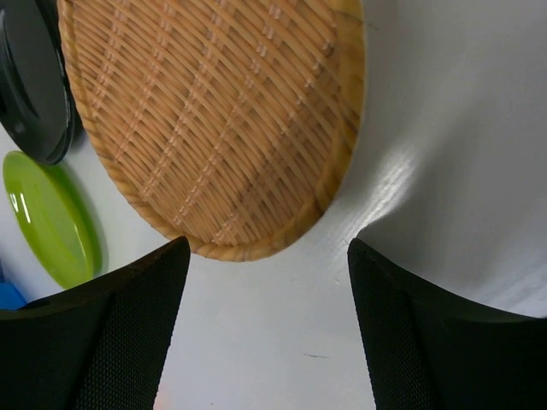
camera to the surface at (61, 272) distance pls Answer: approximately 36.0 centimetres
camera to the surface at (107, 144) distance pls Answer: approximately 20.0 centimetres
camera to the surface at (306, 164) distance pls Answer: approximately 12.9 centimetres
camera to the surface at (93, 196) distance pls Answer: approximately 27.7 centimetres
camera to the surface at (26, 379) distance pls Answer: approximately 5.8 centimetres
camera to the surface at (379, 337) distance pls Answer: approximately 10.2 centimetres
